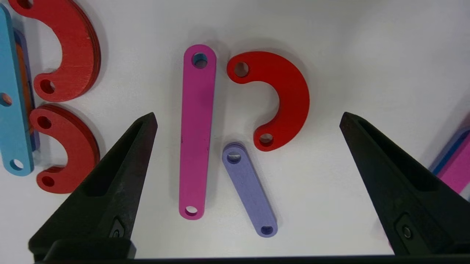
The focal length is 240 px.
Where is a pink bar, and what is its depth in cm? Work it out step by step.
Position in the image: (198, 77)
Edge pixels: (181, 131), (210, 132)
Apparent size = sqrt((210 - 181)**2 + (132 - 131)**2) = 29 px
Physical size ~ 1.9 cm
Distance = focal length * physical size / apparent size = 240 * 1.9 / 29 = 15.7 cm
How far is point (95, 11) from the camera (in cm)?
14.6
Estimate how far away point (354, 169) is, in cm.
17.6
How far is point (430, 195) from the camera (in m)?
0.07
